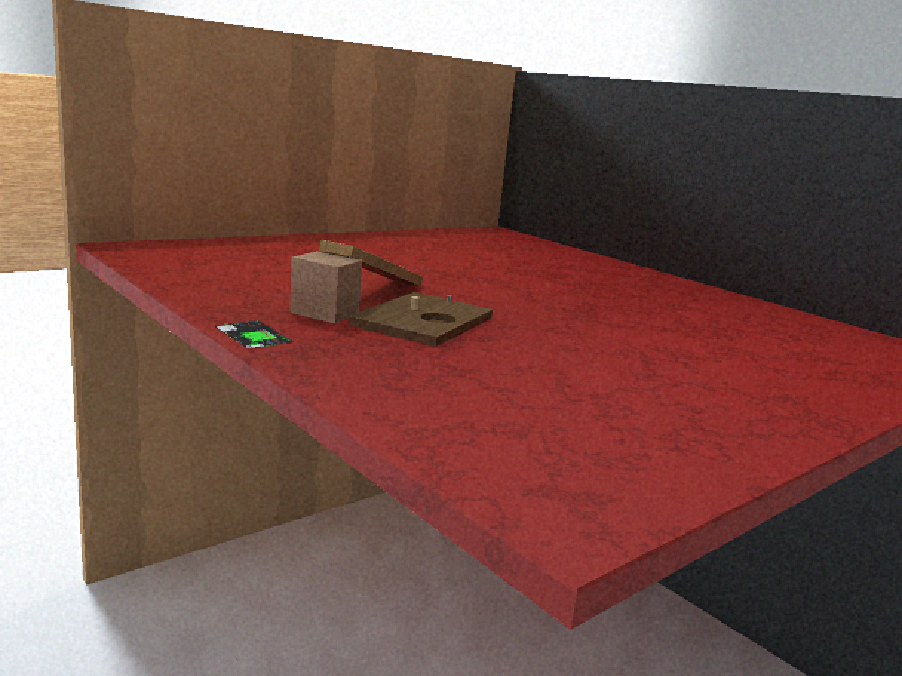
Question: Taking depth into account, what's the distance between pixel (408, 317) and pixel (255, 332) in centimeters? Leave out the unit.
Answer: 18

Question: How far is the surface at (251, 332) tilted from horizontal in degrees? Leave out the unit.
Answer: 0

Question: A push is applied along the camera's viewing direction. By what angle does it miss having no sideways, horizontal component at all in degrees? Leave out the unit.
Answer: 72

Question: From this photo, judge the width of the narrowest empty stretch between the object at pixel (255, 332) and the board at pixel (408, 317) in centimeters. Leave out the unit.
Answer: 9

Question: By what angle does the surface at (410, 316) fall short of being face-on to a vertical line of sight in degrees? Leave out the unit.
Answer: 1

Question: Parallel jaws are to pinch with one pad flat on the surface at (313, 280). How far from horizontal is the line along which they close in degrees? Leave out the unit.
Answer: 0

